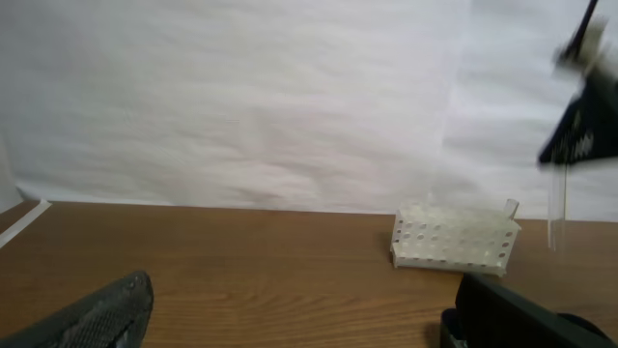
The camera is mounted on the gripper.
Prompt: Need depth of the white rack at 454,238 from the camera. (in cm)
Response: About 49.8 cm.

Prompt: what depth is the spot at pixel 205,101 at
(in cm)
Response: About 59.4 cm.

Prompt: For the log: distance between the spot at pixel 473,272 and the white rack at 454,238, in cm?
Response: About 7.6 cm.

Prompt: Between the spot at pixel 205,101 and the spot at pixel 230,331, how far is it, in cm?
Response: About 40.4 cm.

